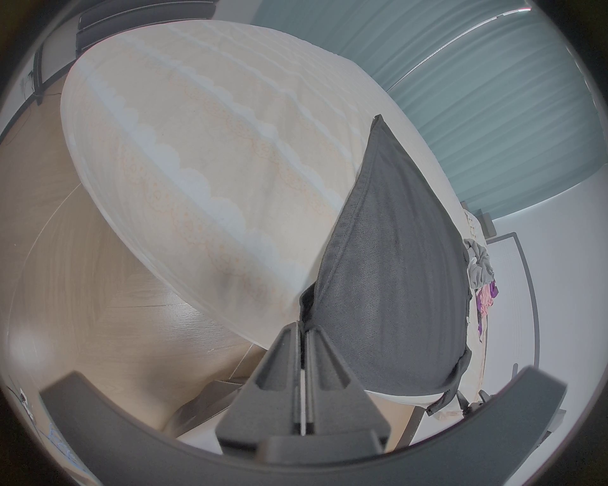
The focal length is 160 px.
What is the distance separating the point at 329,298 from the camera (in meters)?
0.113

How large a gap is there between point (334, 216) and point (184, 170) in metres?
0.115

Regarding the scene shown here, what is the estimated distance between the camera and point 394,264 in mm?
169

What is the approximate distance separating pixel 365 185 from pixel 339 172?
3.6 cm

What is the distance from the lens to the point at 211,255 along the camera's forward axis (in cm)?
8.8

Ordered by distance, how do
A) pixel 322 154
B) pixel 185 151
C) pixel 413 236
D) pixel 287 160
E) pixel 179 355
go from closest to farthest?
pixel 185 151 < pixel 287 160 < pixel 322 154 < pixel 413 236 < pixel 179 355

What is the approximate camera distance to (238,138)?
4.12 inches

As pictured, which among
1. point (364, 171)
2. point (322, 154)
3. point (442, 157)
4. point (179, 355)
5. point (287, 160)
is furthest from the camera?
point (442, 157)

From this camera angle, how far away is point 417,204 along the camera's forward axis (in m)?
0.249

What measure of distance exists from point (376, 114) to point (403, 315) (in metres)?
0.448

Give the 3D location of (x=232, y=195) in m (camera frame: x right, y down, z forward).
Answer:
(-0.043, -0.030, 0.095)

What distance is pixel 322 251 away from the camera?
12.1cm

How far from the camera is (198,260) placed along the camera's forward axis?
3.43 inches

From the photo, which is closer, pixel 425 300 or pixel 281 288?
pixel 281 288

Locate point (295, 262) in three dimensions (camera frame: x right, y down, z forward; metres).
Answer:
(-0.004, 0.013, 0.108)

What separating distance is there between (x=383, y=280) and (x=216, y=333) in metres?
0.472

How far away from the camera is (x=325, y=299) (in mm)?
111

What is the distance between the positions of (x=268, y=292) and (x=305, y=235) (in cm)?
4.6

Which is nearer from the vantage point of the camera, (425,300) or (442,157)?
(425,300)

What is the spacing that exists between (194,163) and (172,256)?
0.060m

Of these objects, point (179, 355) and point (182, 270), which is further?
point (179, 355)

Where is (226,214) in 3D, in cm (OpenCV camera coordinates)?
(-4.5, -1.7, 9.1)

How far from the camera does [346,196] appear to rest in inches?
5.97
